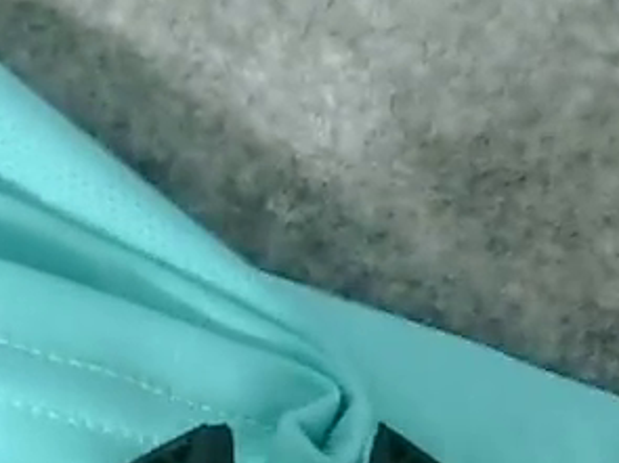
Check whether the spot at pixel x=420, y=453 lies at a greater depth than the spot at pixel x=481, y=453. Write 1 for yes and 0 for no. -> 0
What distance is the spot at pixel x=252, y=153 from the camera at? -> approximately 14.9 cm
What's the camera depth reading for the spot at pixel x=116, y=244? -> approximately 14.0 cm
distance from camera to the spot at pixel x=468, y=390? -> approximately 14.7 cm
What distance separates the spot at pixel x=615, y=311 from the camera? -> approximately 15.7 cm
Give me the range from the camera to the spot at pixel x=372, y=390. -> approximately 14.5 cm
